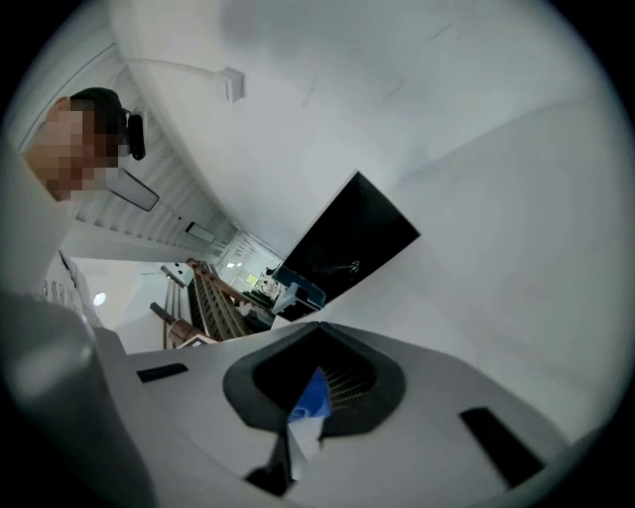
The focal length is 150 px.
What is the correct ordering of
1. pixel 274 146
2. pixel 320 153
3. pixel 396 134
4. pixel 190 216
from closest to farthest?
pixel 396 134 → pixel 320 153 → pixel 274 146 → pixel 190 216

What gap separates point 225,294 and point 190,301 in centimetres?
196.3

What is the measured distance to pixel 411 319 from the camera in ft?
0.478

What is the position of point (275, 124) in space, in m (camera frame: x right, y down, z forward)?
(-0.135, -0.400, 0.379)

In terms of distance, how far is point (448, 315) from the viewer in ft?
0.370

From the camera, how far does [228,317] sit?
1.920m

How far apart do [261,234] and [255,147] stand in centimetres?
197.8

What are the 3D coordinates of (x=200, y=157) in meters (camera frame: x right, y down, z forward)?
(-0.934, -0.752, 0.895)

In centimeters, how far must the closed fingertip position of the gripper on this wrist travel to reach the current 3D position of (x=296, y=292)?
20.4

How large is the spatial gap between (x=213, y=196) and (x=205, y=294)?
148.2 centimetres

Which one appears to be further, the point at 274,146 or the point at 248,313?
the point at 248,313

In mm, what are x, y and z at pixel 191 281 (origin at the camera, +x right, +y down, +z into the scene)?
(-4095, 960, 3982)

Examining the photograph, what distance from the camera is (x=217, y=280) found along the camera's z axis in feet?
8.669

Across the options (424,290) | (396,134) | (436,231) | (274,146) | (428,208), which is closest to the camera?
(424,290)

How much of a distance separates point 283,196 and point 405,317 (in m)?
0.820

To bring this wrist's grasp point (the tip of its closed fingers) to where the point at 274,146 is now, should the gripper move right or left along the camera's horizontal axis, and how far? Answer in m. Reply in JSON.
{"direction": "left", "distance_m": 0.155}

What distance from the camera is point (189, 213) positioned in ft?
6.818

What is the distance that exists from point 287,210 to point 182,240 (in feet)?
9.042

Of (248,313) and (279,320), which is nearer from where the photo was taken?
(279,320)

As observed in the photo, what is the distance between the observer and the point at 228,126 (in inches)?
18.42

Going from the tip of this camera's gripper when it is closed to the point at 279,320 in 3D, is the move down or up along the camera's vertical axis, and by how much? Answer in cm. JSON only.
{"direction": "down", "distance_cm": 20.6}

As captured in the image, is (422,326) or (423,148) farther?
(423,148)

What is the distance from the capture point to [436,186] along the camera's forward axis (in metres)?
0.224

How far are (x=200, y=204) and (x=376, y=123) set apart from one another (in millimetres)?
3055

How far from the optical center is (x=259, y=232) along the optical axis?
230.3 centimetres

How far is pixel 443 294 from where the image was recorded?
12.8cm

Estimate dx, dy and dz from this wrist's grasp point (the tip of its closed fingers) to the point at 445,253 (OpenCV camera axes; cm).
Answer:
(16.1, -5.1, 4.3)
